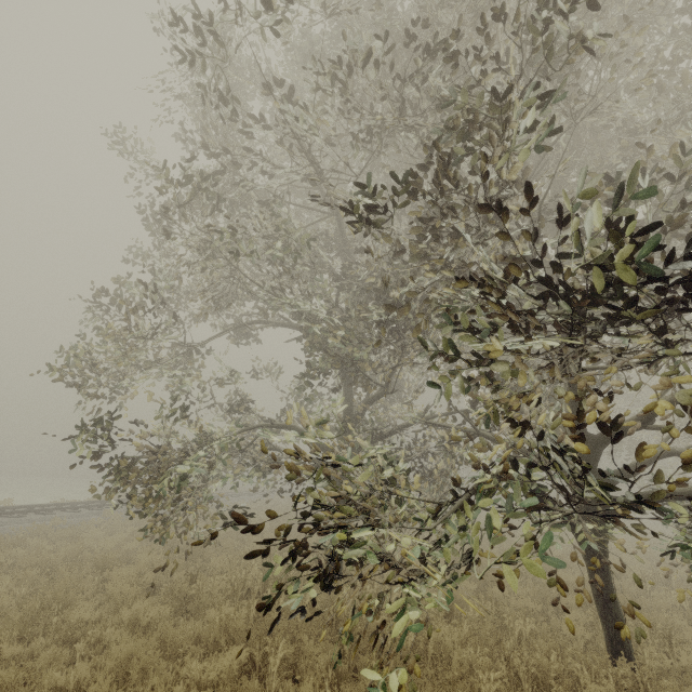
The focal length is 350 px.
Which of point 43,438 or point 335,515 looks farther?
point 43,438

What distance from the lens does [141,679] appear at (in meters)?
4.70

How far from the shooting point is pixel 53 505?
17.1 metres

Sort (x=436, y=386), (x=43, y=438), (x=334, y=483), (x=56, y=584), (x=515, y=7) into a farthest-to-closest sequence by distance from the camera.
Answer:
1. (x=43, y=438)
2. (x=56, y=584)
3. (x=515, y=7)
4. (x=334, y=483)
5. (x=436, y=386)

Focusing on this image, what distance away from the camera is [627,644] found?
17.5 ft

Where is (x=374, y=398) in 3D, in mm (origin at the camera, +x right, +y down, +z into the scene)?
(793, 1452, 9578)

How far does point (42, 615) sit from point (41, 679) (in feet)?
11.0

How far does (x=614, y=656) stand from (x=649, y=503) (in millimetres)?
4626

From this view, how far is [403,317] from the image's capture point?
652cm

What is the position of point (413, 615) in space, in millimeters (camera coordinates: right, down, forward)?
(444, 1771, 2271)

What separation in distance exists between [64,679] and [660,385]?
7.39 metres

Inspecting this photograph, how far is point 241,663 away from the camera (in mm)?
5121

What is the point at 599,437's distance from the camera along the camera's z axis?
581 centimetres

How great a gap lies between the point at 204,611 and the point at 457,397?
822 centimetres

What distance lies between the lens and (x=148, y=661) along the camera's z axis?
15.8ft

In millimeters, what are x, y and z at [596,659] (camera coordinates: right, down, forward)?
(3705, 4633, 5121)

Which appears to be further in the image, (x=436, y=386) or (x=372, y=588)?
(x=372, y=588)

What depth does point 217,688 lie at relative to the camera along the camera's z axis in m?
4.91

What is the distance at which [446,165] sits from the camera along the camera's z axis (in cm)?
378

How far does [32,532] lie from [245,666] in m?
12.7

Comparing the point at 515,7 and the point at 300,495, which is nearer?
the point at 300,495

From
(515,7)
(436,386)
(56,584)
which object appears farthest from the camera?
(56,584)
